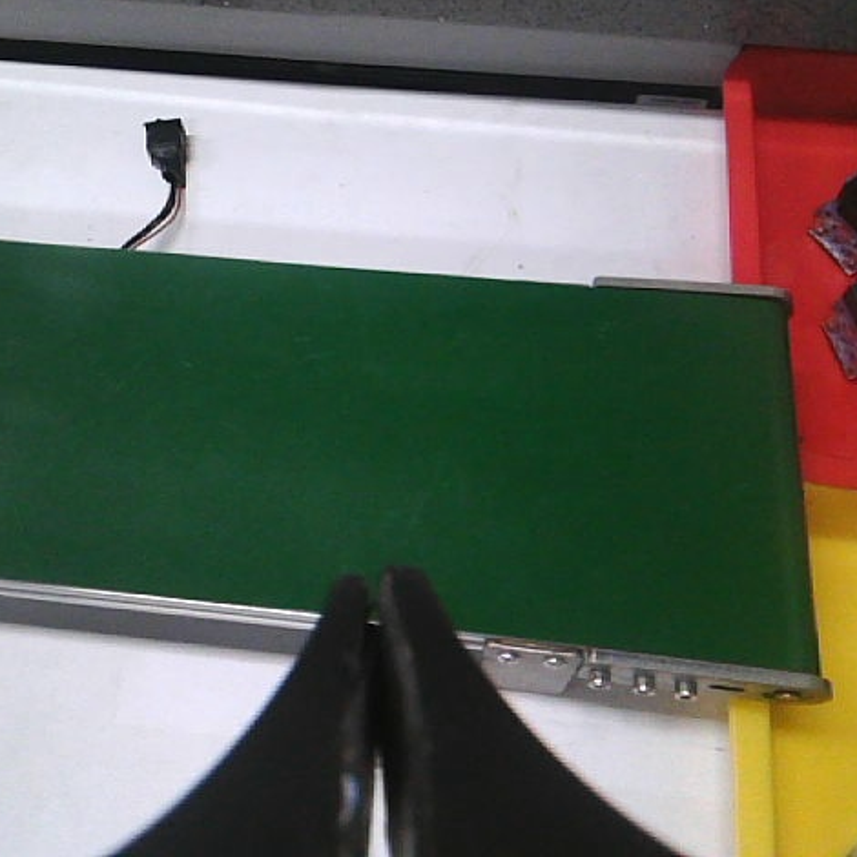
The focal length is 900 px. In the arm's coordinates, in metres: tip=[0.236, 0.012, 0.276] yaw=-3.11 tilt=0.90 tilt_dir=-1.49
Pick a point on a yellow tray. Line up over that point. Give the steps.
Yellow tray: at (826, 774)
Where the gripper would land: (437, 817)
Offset right in the image: about 0.145 m
Offset up in the image: about 0.019 m
Image right, in the arm's axes = (cos(yaw), sin(yaw)) = (cos(-3.11), sin(-3.11)) = (-1.000, -0.032)
Image up, in the arm's axes = (-sin(yaw), cos(yaw)) = (0.032, -1.000)
Move = offset right * image right + offset up * image up = 0.145 * (-1.000, -0.032) + 0.019 * (0.032, -1.000) = (-0.144, -0.024) m
New position = tip + move = (0.236, 0.012) + (-0.144, -0.024) = (0.092, -0.012) m
Distance to move = sqrt((-0.144)^2 + (-0.024)^2) = 0.146 m
Lined up already (within 0.02 m)? 0.146 >= 0.02, so no
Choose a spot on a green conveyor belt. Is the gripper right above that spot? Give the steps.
Green conveyor belt: at (216, 429)
Where the gripper would land: (437, 817)
Offset right in the image: about -0.079 m
Offset up in the image: about 0.138 m
Image right, in the arm's axes = (cos(yaw), sin(yaw)) = (cos(-3.11), sin(-3.11)) = (-1.000, -0.032)
Image up, in the arm's axes = (-sin(yaw), cos(yaw)) = (0.032, -1.000)
Move = offset right * image right + offset up * image up = -0.079 * (-1.000, -0.032) + 0.138 * (0.032, -1.000) = (0.083, -0.135) m
New position = tip + move = (0.236, 0.012) + (0.083, -0.135) = (0.319, -0.123) m
Distance to move = sqrt(0.083^2 + (-0.135)^2) = 0.158 m
Lined up (within 0.02 m)? 0.158 >= 0.02, so no
